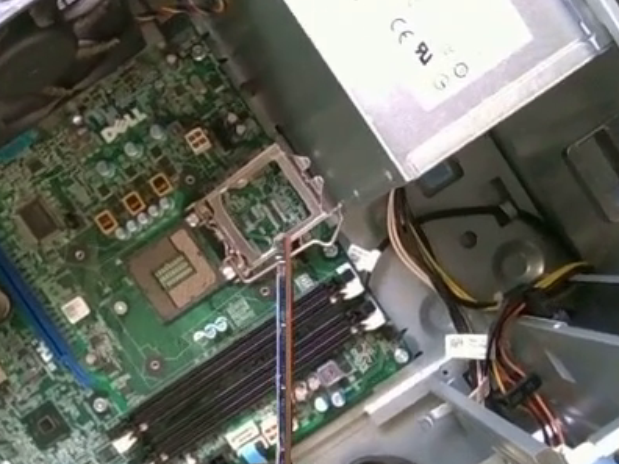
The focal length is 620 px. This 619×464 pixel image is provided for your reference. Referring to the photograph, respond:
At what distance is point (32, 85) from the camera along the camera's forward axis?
0.254 metres

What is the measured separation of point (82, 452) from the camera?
33.0 cm

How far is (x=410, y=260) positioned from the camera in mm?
357

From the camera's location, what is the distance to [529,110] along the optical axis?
0.310 meters

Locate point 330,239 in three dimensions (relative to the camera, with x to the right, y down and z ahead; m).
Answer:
(0.011, 0.005, 0.349)

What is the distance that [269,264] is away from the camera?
34.1 cm

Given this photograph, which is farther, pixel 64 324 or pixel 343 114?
pixel 64 324

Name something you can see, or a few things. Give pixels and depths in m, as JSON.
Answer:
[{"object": "square metal processor socket", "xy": [169, 274], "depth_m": 0.339}]

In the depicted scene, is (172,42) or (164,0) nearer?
(164,0)

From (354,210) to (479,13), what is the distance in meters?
0.161

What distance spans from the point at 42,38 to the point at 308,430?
0.242 metres

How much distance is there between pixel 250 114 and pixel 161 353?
0.143 meters

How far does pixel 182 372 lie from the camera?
0.337 metres

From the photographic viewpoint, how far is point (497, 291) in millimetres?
369

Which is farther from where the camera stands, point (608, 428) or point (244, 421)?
point (244, 421)

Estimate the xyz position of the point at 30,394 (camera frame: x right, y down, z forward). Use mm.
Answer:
(-158, 92, 328)

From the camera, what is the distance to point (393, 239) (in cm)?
35.1

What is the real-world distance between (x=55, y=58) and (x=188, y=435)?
20.5 centimetres
